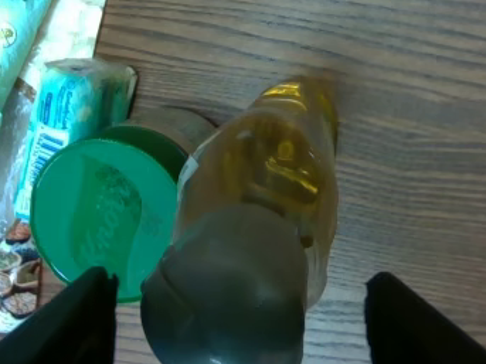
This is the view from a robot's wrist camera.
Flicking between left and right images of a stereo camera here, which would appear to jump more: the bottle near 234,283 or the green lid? the bottle
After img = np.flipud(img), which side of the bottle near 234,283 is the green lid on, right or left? left
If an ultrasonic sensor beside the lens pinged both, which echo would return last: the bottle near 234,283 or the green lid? the green lid
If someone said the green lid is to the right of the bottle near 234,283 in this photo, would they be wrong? yes
